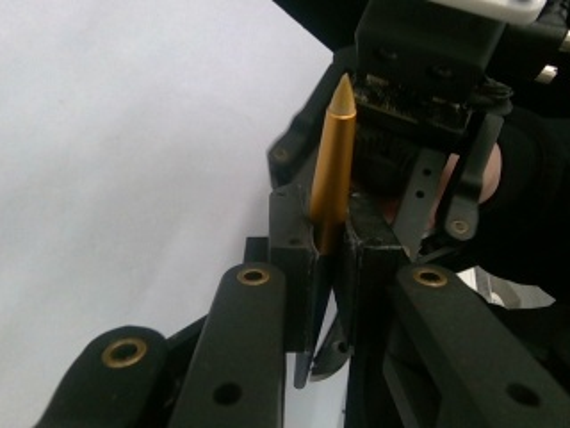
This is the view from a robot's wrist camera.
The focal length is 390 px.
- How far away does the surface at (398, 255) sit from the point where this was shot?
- roughly 0.079 metres
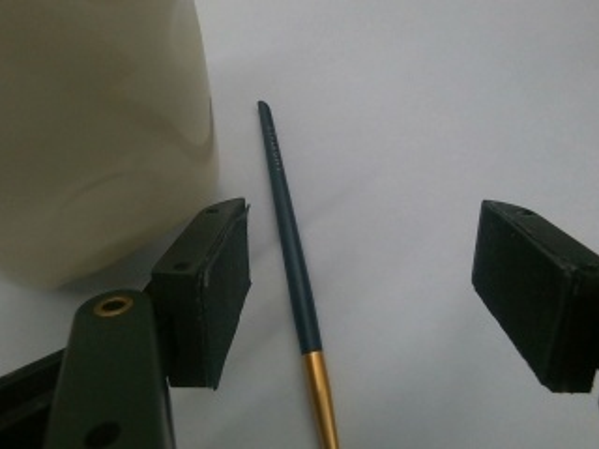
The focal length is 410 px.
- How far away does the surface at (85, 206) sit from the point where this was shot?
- roughly 0.109 metres
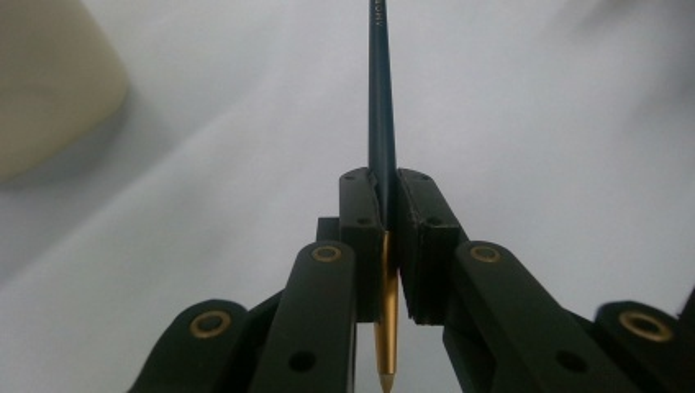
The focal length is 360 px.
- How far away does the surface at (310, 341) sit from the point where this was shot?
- roughly 0.053 metres
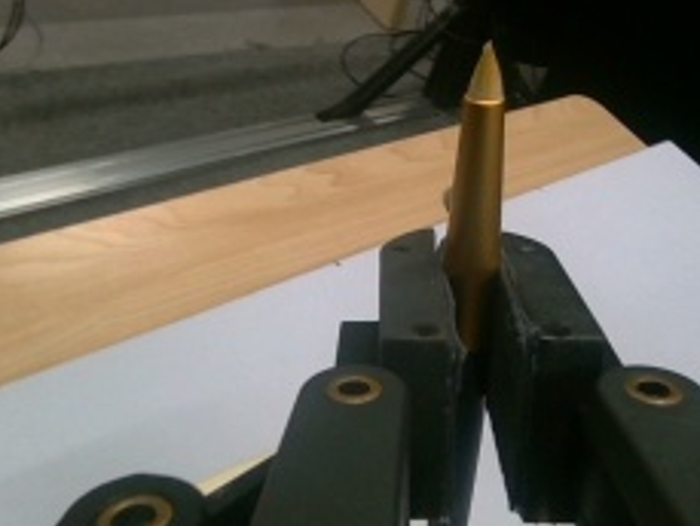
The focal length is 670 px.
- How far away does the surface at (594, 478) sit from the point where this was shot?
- roughly 0.074 metres
